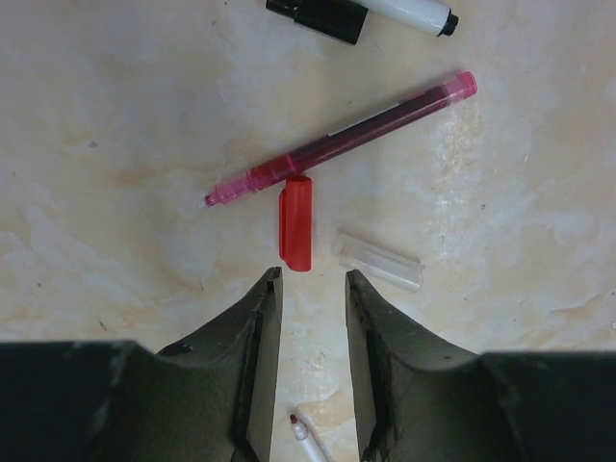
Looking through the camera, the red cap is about 161 mm away.
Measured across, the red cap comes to 14 mm.
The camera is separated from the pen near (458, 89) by 144 mm.
